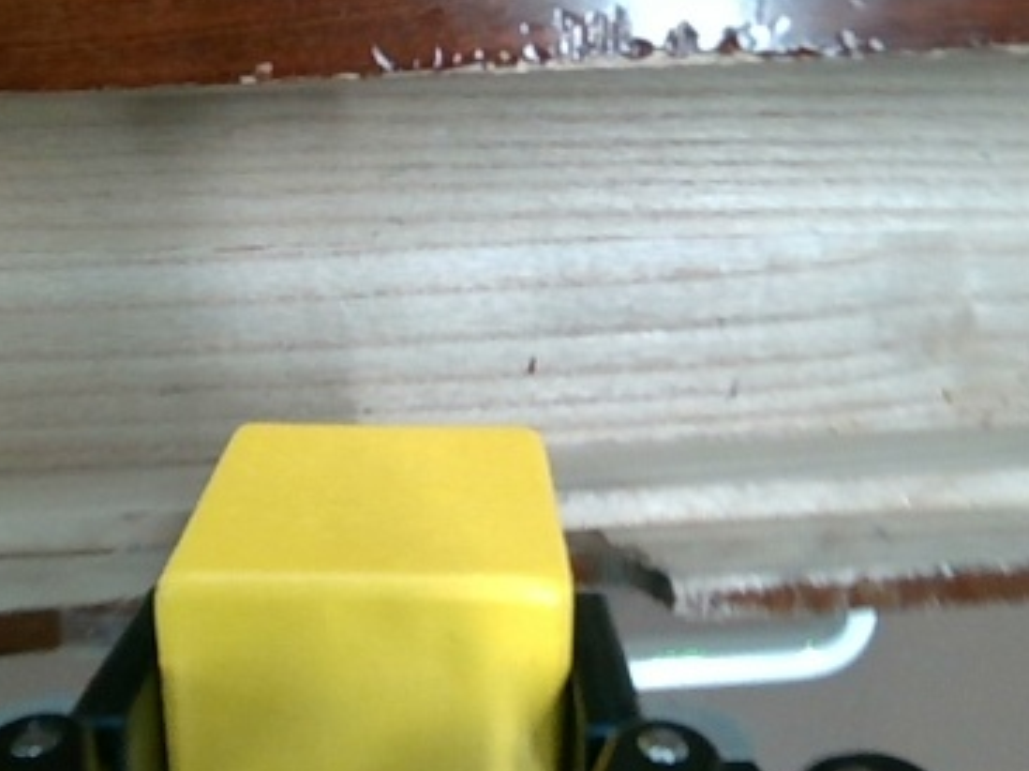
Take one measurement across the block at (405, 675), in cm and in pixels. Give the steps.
Physical size ≈ 5.0 cm
Edge pixels: (161, 675), (572, 675)
Apparent size = 572 − 161 = 411 px
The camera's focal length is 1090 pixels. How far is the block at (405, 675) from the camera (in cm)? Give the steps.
Distance from the camera = focal length × physical size ÷ apparent size = 1090 × 5.0 ÷ 411 = 13.3 cm
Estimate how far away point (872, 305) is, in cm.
29.3
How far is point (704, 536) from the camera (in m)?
0.247
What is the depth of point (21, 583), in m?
0.234
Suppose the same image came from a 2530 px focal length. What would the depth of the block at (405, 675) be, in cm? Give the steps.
Distance from the camera = focal length × physical size ÷ apparent size = 2530 × 5.0 ÷ 411 = 30.8 cm
